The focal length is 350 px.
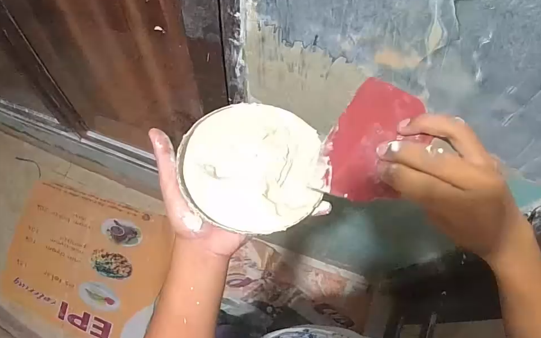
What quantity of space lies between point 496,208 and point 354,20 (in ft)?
0.917

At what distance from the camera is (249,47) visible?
49.9cm

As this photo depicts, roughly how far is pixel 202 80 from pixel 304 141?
34.9 cm

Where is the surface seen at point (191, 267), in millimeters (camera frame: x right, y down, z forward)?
(-82, 98, 335)

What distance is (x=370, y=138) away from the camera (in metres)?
0.288

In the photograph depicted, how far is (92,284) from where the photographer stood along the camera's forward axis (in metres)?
1.398

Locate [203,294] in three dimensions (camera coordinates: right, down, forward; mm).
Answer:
(-72, 129, 341)

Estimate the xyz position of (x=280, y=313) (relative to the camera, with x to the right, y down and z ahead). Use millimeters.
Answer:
(35, 601, 1355)

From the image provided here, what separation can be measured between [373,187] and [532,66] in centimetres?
26.4

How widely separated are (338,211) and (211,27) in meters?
0.590

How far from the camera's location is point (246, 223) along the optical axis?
0.312 meters

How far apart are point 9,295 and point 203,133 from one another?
172.3 cm

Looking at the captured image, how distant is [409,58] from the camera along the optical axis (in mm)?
395

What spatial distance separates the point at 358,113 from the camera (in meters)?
0.312

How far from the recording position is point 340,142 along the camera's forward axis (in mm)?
312

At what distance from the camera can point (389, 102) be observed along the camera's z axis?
29.1 cm

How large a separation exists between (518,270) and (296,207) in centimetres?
22.3

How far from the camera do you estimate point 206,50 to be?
1.830ft
